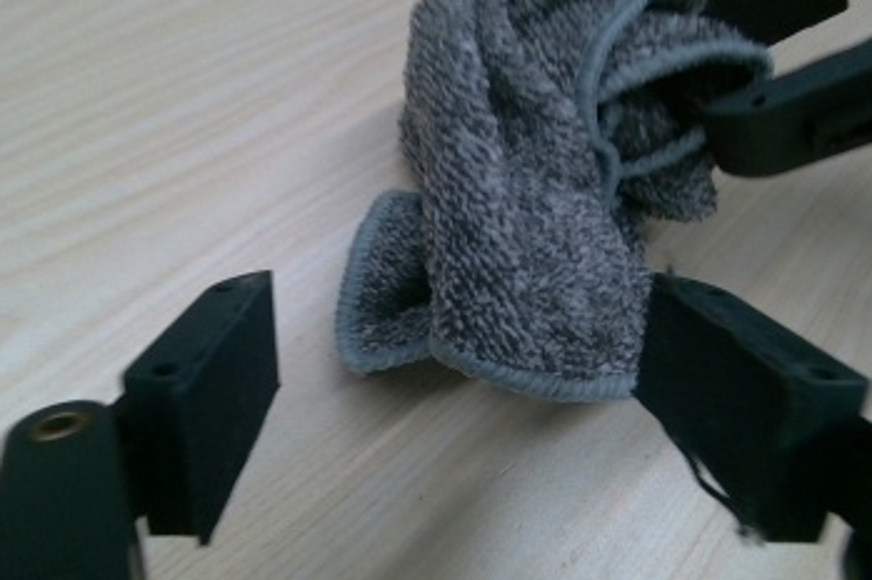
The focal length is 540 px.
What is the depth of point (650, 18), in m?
0.139
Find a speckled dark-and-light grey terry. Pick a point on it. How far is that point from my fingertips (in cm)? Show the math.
Where the fingertips would meet: at (458, 316), depth ≈ 11.4 cm
Speckled dark-and-light grey terry: at (498, 278), depth ≈ 11.9 cm
Forward = object depth − fingertip depth = 11.9 − 11.4 = 0.5 cm
Right of the fingertips ≈ 0.9 cm
Down from the fingertips ≈ -0.8 cm
Distance = √(forward² + right² + down²) = √(0.5² + 0.9² + (-0.8)²) = 1.3 cm
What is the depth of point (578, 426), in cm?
14.8
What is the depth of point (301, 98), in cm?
20.2
